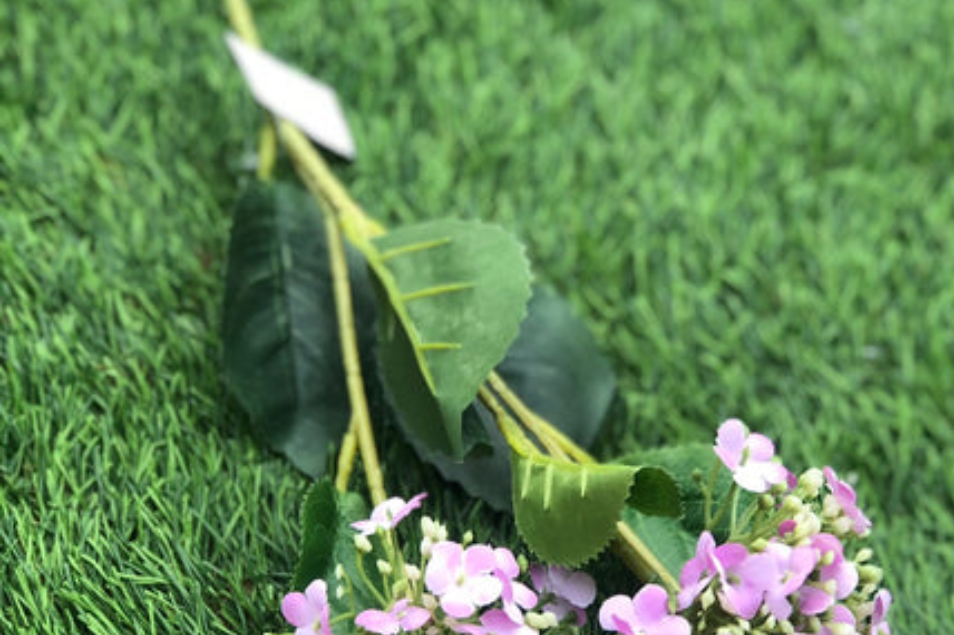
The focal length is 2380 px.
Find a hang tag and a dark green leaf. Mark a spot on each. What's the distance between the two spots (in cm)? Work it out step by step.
Hang tag: at (293, 96), depth ≈ 66.2 cm
Dark green leaf: at (286, 324), depth ≈ 60.1 cm
Difference across the image ≈ 6.7 cm
Depth difference = 66.2 − 60.1 = 6.1 cm
Total distance = √(difference across the image² + depth difference²) = √(6.7² + 6.1²) = 9.1 cm
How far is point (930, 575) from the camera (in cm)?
61.7
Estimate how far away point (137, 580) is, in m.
0.560
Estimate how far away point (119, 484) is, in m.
0.581
